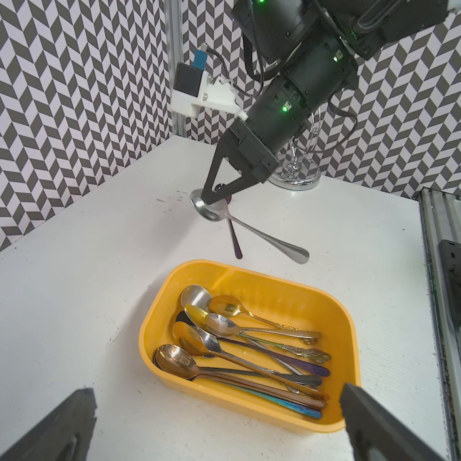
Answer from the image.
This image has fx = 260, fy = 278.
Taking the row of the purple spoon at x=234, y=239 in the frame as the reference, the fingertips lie below it.
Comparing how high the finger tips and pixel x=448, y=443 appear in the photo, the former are higher.
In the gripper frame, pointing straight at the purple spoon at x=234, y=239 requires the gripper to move down.
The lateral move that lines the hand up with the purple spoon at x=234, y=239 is 6.8 cm to the right.
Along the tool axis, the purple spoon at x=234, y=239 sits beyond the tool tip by 37.5 cm.
